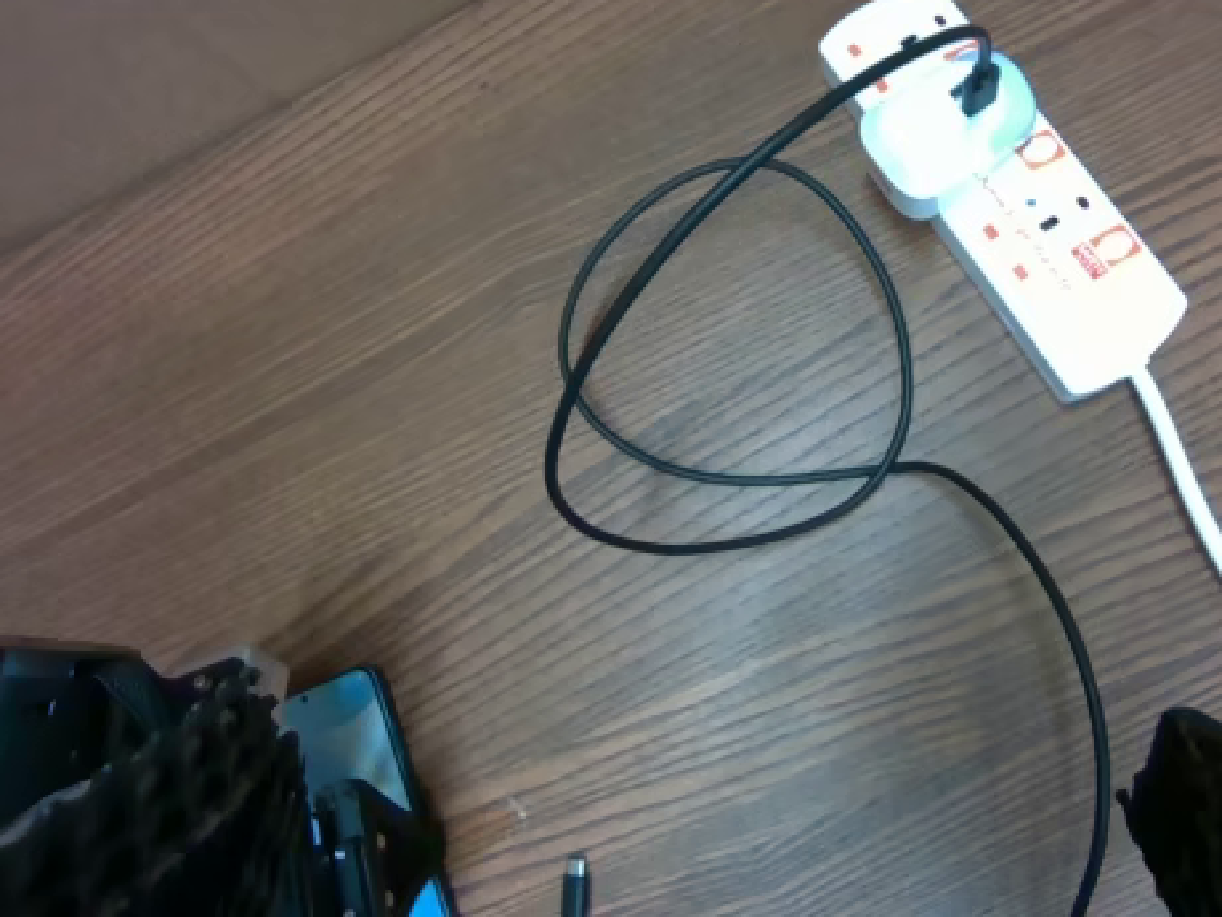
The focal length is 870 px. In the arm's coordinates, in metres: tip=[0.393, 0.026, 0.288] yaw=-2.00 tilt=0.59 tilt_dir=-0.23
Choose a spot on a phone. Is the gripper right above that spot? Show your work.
Phone: at (341, 716)
Where the gripper would land: (823, 612)
Offset right in the picture ≈ -0.226 m
Offset up in the picture ≈ -0.051 m
Picture right, in the arm's axes = (cos(yaw), sin(yaw)) = (cos(-2.00), sin(-2.00)) = (-0.416, -0.909)
Picture up, in the arm's axes = (-sin(yaw), cos(yaw)) = (0.909, -0.416)
Move = offset right × picture right + offset up × picture up = -0.226 × (-0.416, -0.909) + (-0.051) × (0.909, -0.416) = (0.048, 0.227) m
New position = tip + move = (0.393, 0.026) + (0.048, 0.227) = (0.441, 0.253) m
Distance to move = √(0.048² + 0.227²) = 0.232 m
Lined up (within 0.02 m)? 0.232 ≥ 0.02, so no
